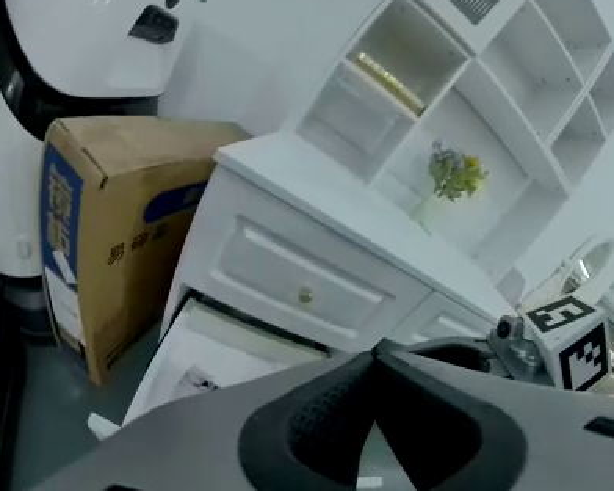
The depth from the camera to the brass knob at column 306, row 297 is 37.6 cm.
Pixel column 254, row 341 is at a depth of 55.6 cm.
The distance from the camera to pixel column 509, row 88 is 63.1 cm.
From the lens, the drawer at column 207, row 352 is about 52.6 cm away.
